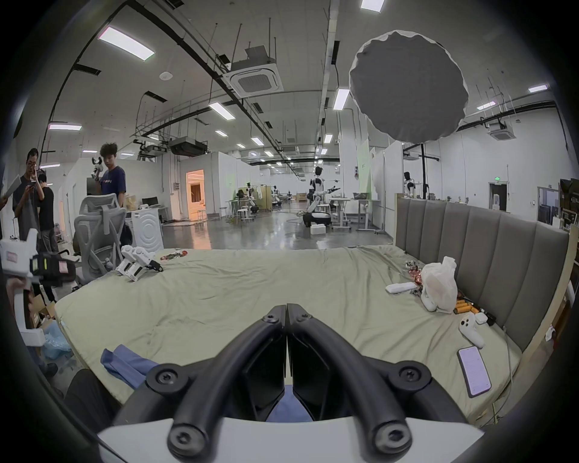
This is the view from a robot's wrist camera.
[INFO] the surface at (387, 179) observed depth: 2.95 meters
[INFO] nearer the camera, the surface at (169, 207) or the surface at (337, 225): The surface at (337, 225)
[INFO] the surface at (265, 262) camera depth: 0.98 meters
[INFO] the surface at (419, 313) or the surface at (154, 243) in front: The surface at (419, 313)
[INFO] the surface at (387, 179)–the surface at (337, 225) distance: 1.66 meters
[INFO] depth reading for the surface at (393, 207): 2.76 meters
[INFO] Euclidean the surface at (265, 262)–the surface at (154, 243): 2.50 meters
